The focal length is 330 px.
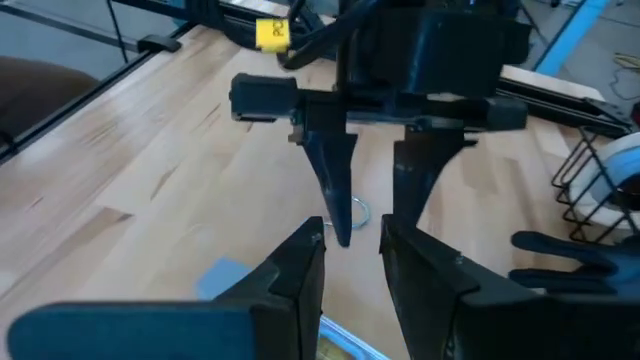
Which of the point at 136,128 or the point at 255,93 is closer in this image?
the point at 255,93

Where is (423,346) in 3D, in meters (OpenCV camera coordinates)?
(0.024, 0.039, 0.074)

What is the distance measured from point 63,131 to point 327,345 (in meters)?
0.34

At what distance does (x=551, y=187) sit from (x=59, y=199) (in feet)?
1.77

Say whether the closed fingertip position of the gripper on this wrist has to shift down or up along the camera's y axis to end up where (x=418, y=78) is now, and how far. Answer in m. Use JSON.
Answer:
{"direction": "up", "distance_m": 0.061}

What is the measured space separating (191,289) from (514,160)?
42.2 centimetres

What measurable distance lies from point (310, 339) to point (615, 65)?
3.60 meters

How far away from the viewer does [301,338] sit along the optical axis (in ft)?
0.21

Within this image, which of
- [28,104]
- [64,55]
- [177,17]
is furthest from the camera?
[64,55]

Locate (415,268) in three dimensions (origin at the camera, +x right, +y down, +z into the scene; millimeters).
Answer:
(23, 21, 77)

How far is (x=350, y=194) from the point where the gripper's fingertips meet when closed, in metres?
0.09

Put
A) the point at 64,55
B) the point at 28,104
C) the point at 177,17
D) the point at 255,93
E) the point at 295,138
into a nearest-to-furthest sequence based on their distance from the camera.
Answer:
the point at 255,93, the point at 295,138, the point at 28,104, the point at 177,17, the point at 64,55

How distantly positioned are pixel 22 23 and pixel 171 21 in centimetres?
180.9

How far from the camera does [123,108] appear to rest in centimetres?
37.8

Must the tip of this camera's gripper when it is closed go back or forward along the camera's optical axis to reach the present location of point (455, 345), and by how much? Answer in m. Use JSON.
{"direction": "back", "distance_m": 0.049}

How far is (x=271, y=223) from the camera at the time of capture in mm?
304

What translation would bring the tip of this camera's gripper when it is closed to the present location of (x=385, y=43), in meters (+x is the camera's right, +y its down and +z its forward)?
(0.021, -0.083, 0.046)

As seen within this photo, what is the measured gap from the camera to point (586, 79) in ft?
7.58

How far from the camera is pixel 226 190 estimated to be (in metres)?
0.32

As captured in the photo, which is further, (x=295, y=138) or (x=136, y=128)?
(x=136, y=128)

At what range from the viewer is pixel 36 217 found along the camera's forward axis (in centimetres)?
26.7

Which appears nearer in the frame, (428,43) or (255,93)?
(428,43)

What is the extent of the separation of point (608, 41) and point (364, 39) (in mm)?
4063

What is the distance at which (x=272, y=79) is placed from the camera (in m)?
0.17

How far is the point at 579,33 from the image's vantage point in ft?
5.34

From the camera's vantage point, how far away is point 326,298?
0.26m

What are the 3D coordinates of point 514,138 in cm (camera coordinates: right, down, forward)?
(28.7, -5.9, 47.5)
